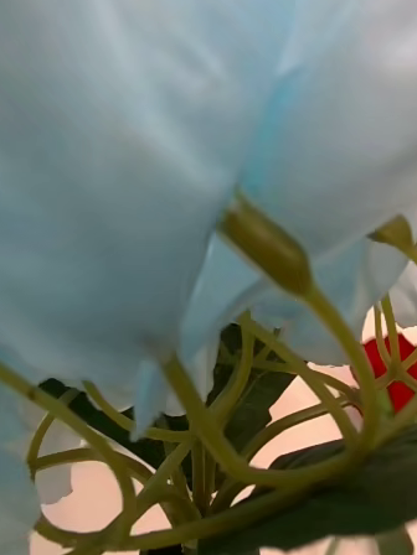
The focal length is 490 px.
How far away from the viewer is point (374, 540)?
0.35 meters

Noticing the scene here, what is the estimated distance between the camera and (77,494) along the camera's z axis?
417mm

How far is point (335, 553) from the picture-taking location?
34.5cm

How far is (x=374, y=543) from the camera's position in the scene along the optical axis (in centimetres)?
34.6

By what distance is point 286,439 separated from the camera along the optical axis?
42.0cm

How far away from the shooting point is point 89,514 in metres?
0.40

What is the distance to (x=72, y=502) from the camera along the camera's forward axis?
0.41 m
